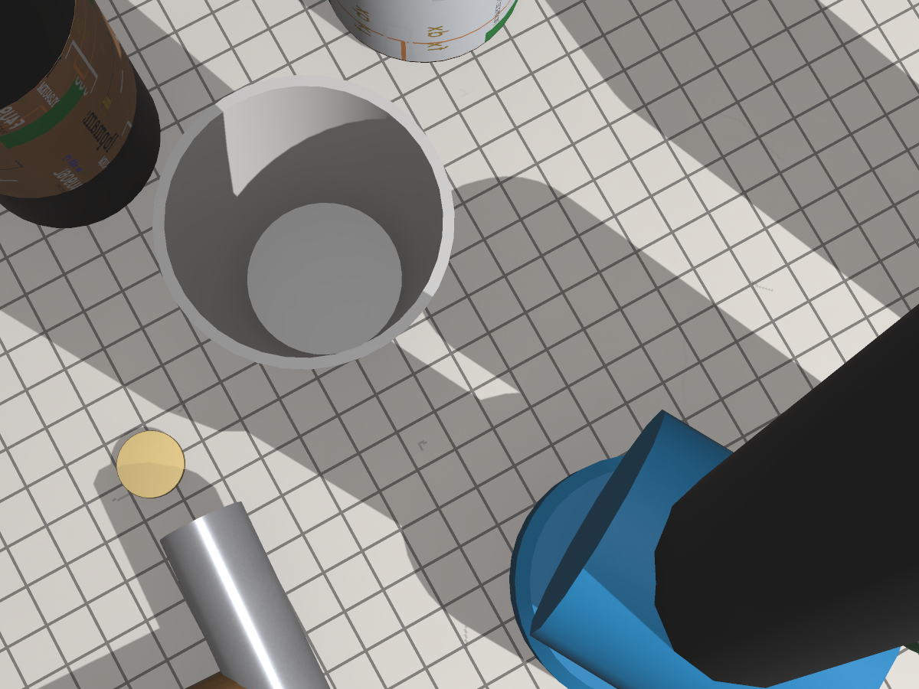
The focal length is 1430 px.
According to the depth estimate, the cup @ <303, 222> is 0.45 m from the camera.
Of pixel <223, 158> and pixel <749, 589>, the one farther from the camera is pixel <223, 158>.
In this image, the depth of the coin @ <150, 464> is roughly 0.44 m.
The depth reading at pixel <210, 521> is 0.42 m.
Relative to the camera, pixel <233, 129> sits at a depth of 0.39 m.
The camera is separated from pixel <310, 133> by 0.40 m.
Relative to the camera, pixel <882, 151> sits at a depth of 0.47 m.
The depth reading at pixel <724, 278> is 0.46 m.
